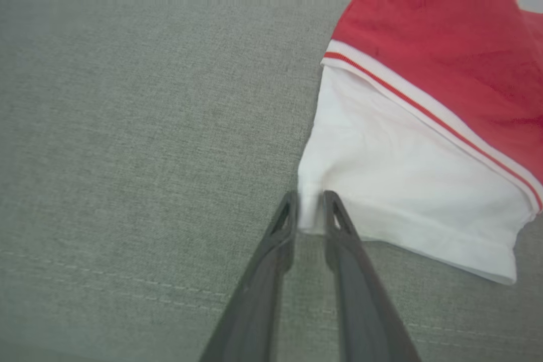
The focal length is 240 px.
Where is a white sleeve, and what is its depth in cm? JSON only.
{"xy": [412, 171], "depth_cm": 14.2}
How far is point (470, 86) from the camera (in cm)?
16.7
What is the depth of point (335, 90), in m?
0.158
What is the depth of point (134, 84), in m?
0.146
